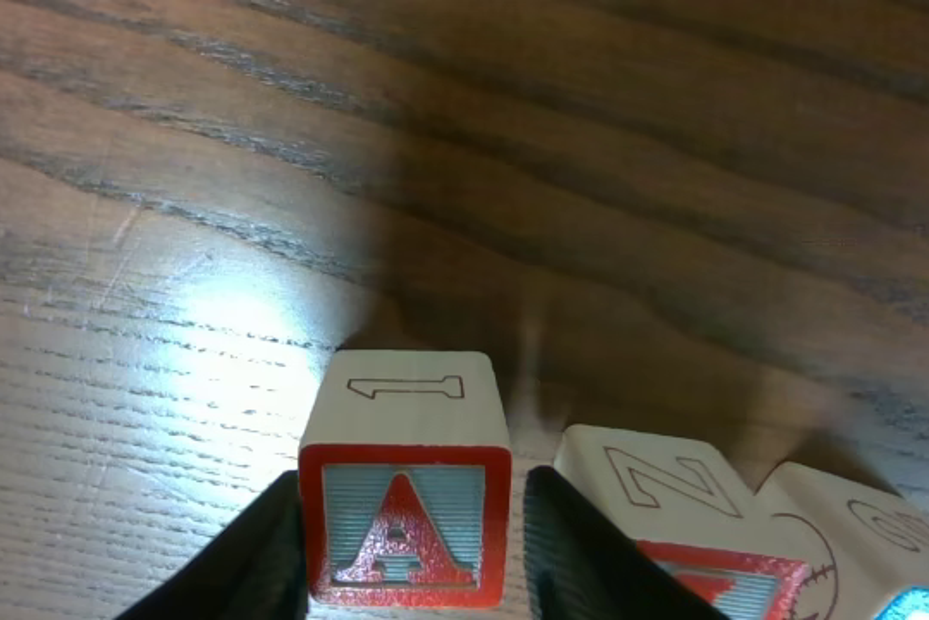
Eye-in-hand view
Quick sanity check: is the cube seen at column 888, row 560 closer than 20 cm to the end effector tips? (yes/no)
Answer: Yes
Looking at this frame, how far are the fingertips from the block seen at column 406, row 453? Answer in centimetres.
Answer: About 2.3 cm
